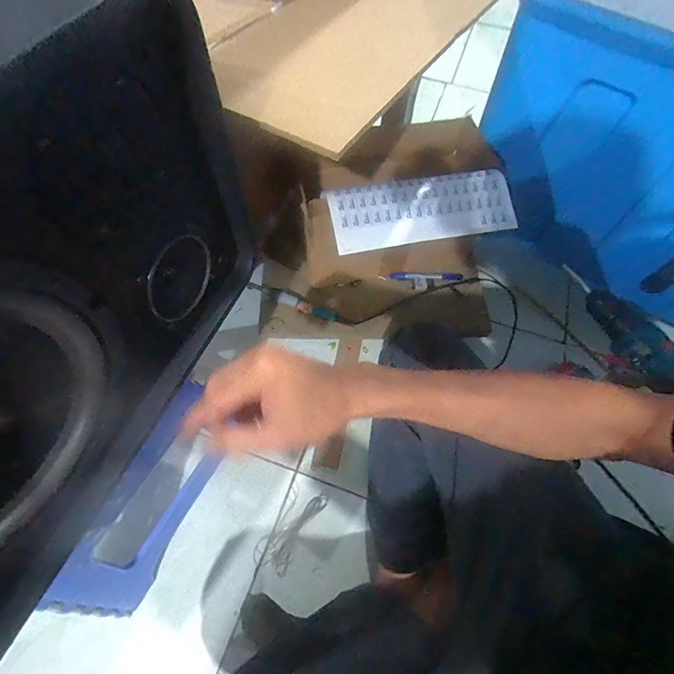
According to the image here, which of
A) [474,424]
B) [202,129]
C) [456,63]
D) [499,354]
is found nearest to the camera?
[202,129]

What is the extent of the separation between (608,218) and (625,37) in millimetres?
238

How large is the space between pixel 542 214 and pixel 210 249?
0.545m

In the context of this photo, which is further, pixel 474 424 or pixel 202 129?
pixel 474 424

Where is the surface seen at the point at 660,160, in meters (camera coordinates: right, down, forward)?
(0.428, -0.233, 0.510)

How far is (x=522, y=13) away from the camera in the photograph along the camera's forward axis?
0.467 metres

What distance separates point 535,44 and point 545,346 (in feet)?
1.638

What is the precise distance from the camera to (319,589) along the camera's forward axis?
551 mm

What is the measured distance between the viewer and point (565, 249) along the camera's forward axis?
66.0cm

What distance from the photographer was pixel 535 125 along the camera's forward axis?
56.7cm

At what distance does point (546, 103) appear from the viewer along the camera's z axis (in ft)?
1.764

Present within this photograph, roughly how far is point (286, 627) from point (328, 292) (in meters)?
0.486

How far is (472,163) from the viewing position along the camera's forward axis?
2.206 feet

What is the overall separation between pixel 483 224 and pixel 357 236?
0.181 metres

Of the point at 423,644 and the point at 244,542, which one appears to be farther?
the point at 244,542

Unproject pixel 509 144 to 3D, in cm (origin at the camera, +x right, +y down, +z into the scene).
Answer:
(26.9, -30.1, 60.2)

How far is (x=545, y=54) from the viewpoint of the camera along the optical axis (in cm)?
49.6

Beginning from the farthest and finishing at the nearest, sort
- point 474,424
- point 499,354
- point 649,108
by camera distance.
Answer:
point 499,354
point 649,108
point 474,424

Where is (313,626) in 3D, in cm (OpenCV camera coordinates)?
(-2.7, 33.5, 44.7)

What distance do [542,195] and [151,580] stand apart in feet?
2.694

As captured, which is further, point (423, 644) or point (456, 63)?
point (456, 63)

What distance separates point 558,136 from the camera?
1.828ft

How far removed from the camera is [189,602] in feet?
1.793
